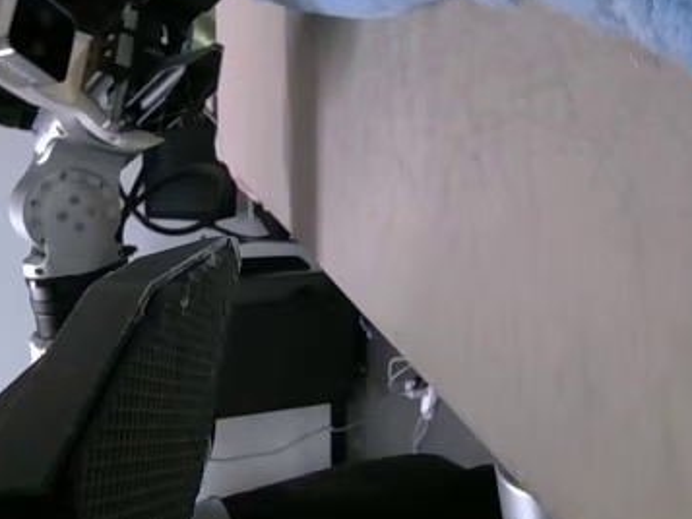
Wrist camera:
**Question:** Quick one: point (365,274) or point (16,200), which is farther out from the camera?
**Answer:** point (16,200)

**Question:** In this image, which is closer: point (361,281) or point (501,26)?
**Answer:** point (501,26)

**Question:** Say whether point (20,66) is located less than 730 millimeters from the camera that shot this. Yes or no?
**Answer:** Yes.

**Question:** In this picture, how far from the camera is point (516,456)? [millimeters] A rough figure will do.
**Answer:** 204

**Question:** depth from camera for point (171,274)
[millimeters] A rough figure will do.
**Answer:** 83

